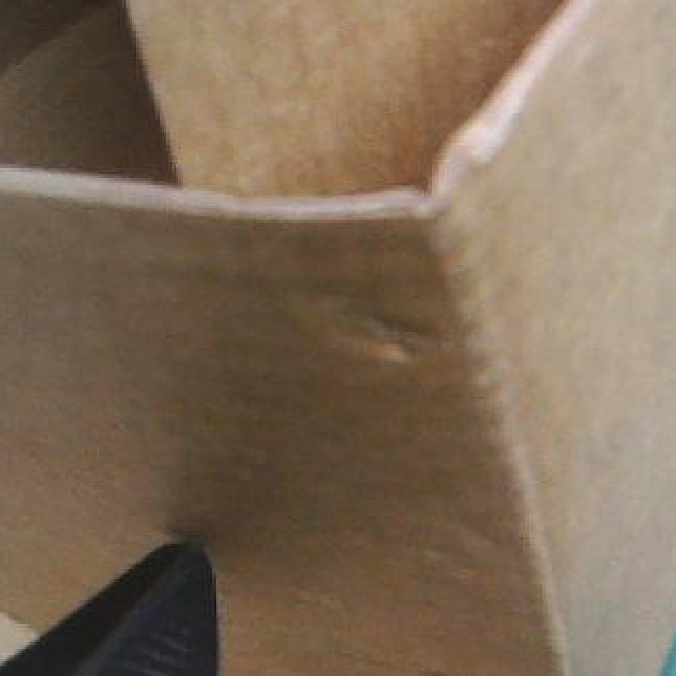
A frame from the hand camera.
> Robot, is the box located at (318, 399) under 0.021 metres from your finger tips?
No
